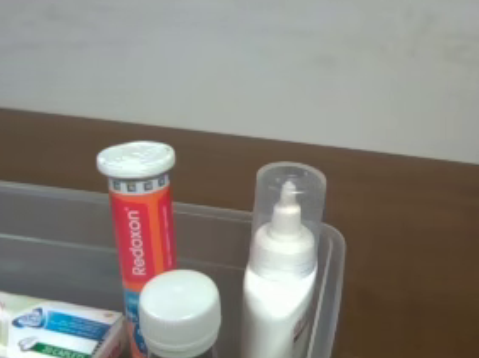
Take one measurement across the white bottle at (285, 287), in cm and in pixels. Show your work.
Physical size ≈ 3.0 cm
Opposite edges: (246, 283), (313, 291)
Apparent size = sqrt((313 - 246)^2 + (291 - 283)^2) = 67 px
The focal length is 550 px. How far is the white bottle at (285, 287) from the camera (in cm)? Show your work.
Distance from the camera = focal length * physical size / apparent size = 550 * 3.0 / 67 = 24.6 cm
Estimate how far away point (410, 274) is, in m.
0.43
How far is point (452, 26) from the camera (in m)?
0.56
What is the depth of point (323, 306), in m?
0.23
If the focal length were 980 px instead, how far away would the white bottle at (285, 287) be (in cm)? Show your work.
Distance from the camera = focal length * physical size / apparent size = 980 * 3.0 / 67 = 43.9 cm
